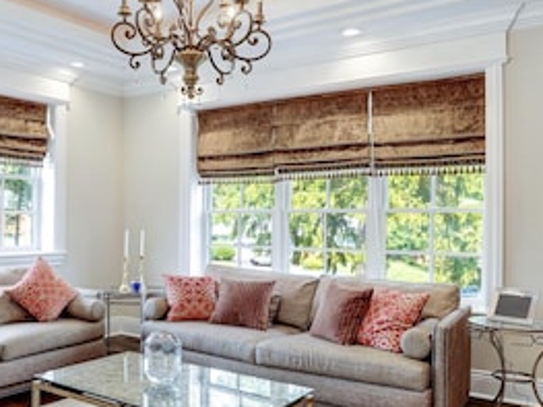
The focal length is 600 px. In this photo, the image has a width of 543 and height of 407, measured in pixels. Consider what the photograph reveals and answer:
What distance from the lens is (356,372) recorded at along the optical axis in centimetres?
373

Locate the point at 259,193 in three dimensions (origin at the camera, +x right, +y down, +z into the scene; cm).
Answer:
(-14, -9, 559)

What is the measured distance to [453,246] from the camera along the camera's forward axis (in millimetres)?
4706

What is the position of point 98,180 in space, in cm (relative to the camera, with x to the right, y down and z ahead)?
(-176, -22, 585)

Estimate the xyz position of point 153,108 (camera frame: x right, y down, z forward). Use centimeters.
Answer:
(-121, -95, 596)

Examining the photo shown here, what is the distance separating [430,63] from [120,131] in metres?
3.11

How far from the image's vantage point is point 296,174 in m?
5.30

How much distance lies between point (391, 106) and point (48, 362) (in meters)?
3.25

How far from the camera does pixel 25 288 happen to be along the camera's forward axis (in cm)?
440

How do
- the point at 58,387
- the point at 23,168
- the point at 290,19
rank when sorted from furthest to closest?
the point at 23,168, the point at 290,19, the point at 58,387

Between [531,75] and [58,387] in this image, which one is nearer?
[58,387]

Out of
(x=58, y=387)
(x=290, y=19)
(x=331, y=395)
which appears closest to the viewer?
(x=58, y=387)

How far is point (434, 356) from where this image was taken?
361cm

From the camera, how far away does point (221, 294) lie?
4.71m

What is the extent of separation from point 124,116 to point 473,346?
3911 mm

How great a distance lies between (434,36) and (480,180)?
1.10m

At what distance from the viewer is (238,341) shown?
4172mm

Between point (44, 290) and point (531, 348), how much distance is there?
11.5 feet

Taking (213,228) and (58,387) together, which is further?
(213,228)

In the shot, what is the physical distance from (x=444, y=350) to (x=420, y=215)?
1.47m

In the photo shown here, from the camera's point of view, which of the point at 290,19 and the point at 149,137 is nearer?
the point at 290,19

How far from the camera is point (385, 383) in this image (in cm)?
364

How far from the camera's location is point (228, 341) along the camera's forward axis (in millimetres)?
4204
